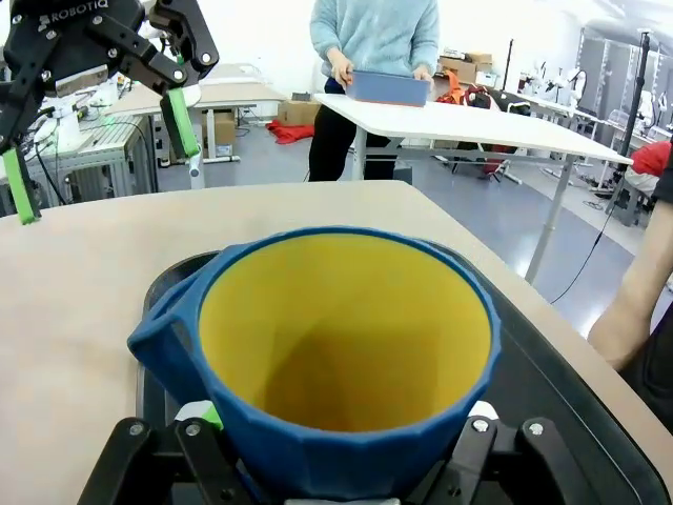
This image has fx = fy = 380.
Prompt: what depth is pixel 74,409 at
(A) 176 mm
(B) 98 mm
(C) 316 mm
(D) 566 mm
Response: A

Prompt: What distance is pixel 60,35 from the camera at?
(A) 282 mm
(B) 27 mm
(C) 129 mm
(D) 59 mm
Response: C

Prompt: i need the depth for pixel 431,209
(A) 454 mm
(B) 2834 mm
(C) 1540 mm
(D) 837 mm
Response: A

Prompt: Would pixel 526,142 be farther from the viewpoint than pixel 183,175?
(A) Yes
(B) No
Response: B

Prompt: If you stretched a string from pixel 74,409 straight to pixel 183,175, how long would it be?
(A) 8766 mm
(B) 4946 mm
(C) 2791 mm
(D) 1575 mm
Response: C

